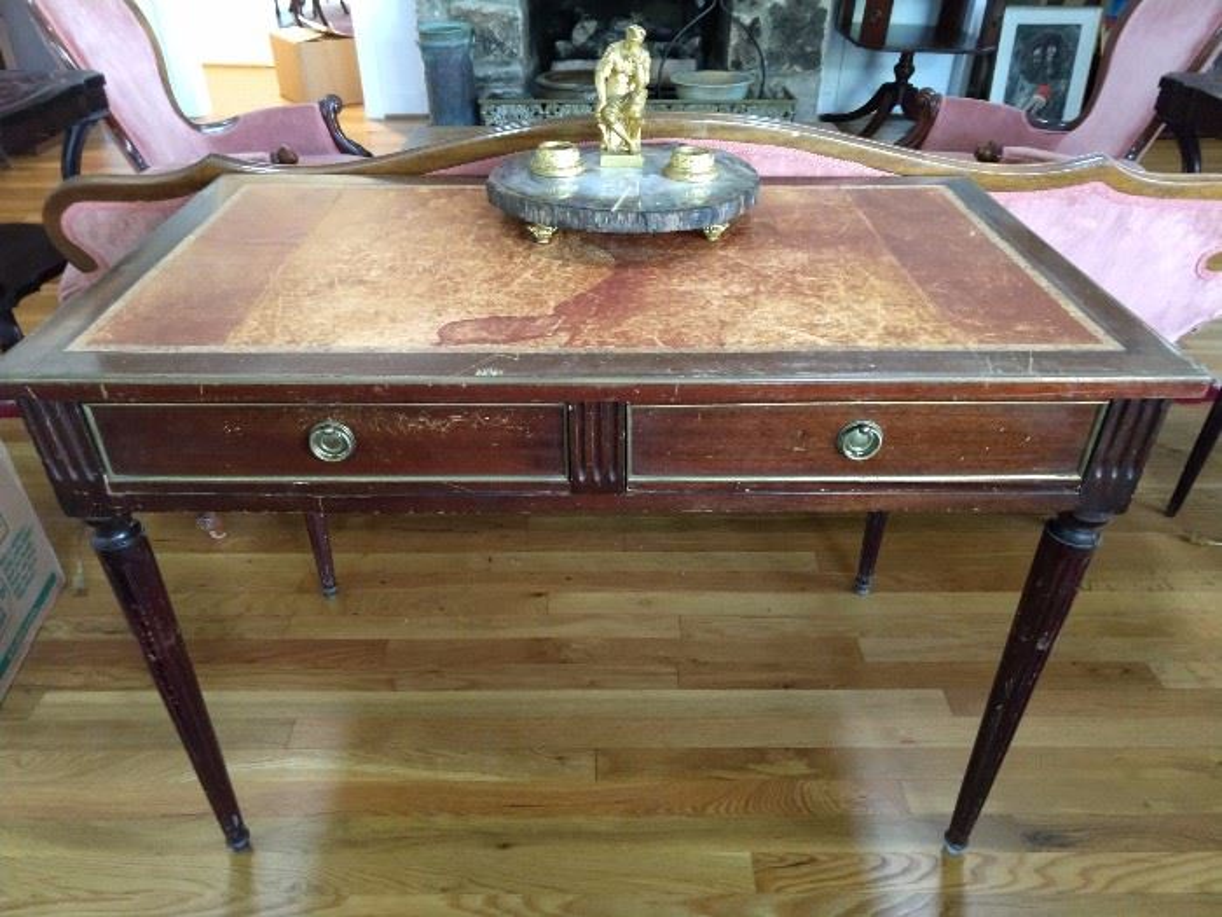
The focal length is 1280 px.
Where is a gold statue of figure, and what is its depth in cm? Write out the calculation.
Pixel: (622, 98)
Edges: (618, 165), (629, 27)
Apparent size = sqrt((629 - 618)^2 + (165 - 27)^2) = 138 px
Actual size ≈ 19.6 cm
Depth = focal length * actual size / apparent size = 1280 * 19.6 / 138 = 181.8 cm
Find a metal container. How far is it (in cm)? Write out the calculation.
Pixel: (449, 72)
Edges: (442, 20), (454, 123)
Apparent size = sqrt((454 - 442)^2 + (123 - 20)^2) = 104 px
Actual size ≈ 34.4 cm
Depth = focal length * actual size / apparent size = 1280 * 34.4 / 104 = 423.4 cm
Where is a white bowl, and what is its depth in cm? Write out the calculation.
Pixel: (711, 84)
Edges: (671, 81), (749, 86)
Apparent size = sqrt((749 - 671)^2 + (86 - 81)^2) = 78 px
Actual size ≈ 25.5 cm
Depth = focal length * actual size / apparent size = 1280 * 25.5 / 78 = 418.5 cm
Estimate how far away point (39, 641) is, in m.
2.180
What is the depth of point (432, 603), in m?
2.268
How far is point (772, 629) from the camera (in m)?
2.213
